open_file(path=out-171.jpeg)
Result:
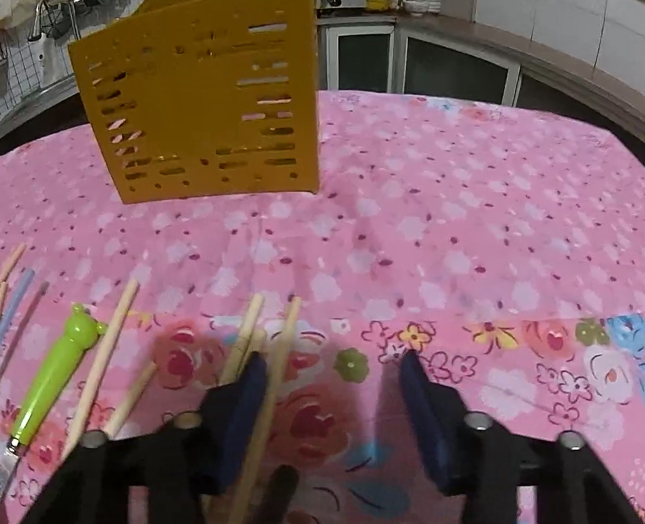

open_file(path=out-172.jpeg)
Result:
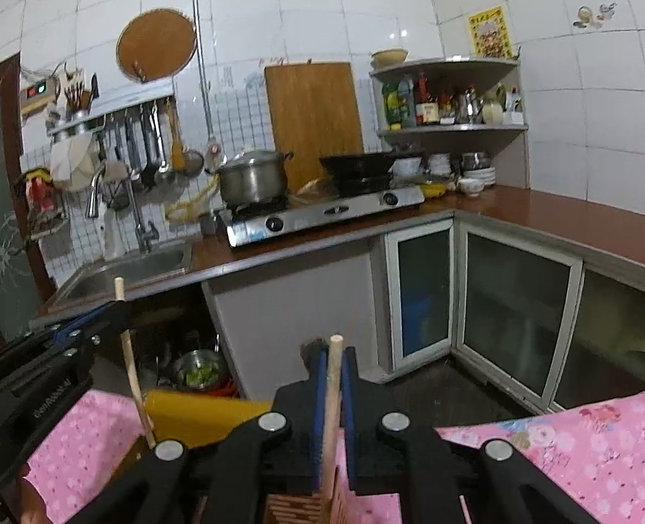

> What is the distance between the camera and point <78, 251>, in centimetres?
123.3cm
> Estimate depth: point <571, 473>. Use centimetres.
20.7cm
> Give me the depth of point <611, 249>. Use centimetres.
62.1cm
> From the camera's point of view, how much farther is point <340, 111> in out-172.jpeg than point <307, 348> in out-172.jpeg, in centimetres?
29.4cm
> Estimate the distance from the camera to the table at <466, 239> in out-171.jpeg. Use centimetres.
17.8cm
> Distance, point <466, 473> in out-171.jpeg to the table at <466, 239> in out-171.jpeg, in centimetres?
14.2cm
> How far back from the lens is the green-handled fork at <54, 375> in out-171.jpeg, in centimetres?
11.6cm
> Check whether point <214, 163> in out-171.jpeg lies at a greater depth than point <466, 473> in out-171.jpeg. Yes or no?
yes
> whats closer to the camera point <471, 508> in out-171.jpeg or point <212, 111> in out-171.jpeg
point <471, 508> in out-171.jpeg
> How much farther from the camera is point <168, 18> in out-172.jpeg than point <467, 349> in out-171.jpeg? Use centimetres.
93.3cm
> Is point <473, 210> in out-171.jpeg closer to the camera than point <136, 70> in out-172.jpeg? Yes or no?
yes
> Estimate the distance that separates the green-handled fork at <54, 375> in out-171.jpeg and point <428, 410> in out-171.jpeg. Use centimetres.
16.4cm
